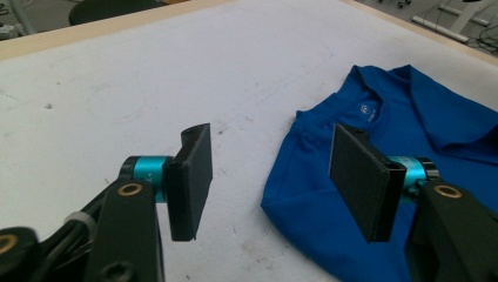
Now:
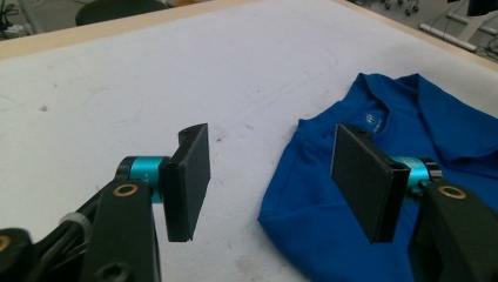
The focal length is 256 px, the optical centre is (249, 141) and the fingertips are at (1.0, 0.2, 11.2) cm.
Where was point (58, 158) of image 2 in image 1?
[65, 153]
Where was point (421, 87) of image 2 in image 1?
[412, 78]
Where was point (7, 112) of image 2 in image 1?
[12, 110]
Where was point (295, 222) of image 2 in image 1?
[296, 207]
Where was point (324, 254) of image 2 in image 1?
[324, 235]
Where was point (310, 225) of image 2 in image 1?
[310, 209]
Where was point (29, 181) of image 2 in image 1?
[39, 176]
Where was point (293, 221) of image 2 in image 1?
[294, 206]
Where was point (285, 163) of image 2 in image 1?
[285, 153]
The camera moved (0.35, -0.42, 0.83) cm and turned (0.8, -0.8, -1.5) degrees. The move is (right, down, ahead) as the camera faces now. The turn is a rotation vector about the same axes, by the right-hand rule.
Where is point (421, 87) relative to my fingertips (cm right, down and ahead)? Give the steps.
In image 1: (412, 78)
Lens distortion: small
With the camera's turn undone = (412, 78) rotated by (-0.8, 0.8, 1.5) degrees = (418, 86)
Parallax in x = 418 − 421 = -3 px, too small to triangulate
Estimated depth ≈ 29.2 cm
Right of the camera ≈ 19.8 cm
Down from the camera ≈ -6.2 cm
Offset = (right, down, depth) − fingertips = (19.8, -6.2, 29.2) − (1.0, 0.2, 11.2) = (18.8, -6.4, 18.0) cm
Between the fingers? no
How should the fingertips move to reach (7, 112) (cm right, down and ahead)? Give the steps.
In image 1: (12, 110)
Lens distortion: small
With the camera's turn undone = (12, 110) rotated by (-0.8, 0.8, 1.5) degrees = (20, 108)
Parallax in x = 20 − 7 = 13 px
Pixels from centre = 20 − 249 = -229 px
Depth = (focal length × move right − pixels from centre × move ahead) / parallax = (256 × 0.35 − (-229) × 0.83) / 13 = (89.6 − (-190.07)) / 13 = 279.67 / 13 = 21.5 cm
Right of the camera ≈ -20.5 cm
Down from the camera ≈ -2.5 cm
Offset = (right, down, depth) − fingertips = (-20.5, -2.5, 21.5) − (1.0, 0.2, 11.2) = (-21.5, -2.7, 10.3) cm
Between the fingers? no
